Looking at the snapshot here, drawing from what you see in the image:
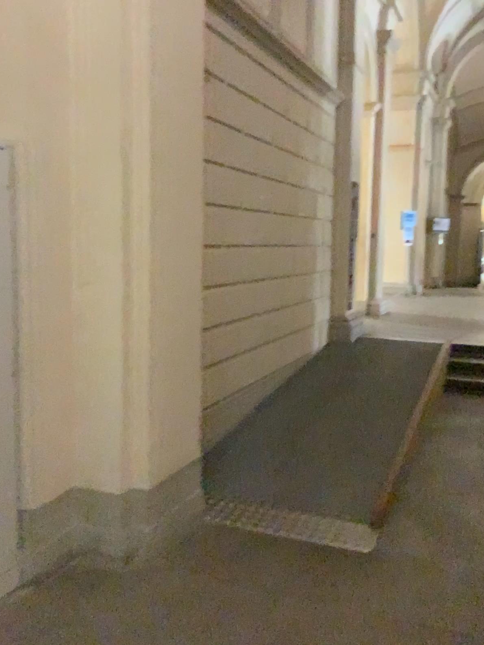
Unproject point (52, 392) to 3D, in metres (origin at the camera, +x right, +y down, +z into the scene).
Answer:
(-0.85, 0.31, 2.93)

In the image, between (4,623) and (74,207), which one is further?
(74,207)

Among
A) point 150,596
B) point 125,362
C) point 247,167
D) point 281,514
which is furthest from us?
point 247,167

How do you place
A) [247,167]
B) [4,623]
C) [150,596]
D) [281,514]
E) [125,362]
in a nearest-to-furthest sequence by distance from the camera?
[4,623] < [150,596] < [125,362] < [281,514] < [247,167]

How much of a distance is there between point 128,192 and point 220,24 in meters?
2.06

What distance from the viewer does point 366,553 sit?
3.19m

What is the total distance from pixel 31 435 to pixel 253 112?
3069 millimetres

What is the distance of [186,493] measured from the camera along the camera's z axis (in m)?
3.47

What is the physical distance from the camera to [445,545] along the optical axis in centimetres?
328

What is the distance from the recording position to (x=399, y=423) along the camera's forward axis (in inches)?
196

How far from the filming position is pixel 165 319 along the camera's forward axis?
3.17 m

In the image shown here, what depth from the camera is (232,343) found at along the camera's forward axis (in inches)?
186

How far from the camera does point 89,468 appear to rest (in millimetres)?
3116

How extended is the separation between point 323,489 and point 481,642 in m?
1.45

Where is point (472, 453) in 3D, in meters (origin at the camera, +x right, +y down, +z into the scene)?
(1.63, 0.93, 4.58)

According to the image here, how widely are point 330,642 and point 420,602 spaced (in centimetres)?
50

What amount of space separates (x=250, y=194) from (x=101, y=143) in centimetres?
209

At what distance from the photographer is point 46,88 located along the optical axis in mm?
2746

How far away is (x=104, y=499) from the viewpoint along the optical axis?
3113mm

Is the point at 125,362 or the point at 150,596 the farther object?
the point at 125,362

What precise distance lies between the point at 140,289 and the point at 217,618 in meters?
1.43

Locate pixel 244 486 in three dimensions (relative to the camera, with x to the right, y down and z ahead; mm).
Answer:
(16, 982, 3905)
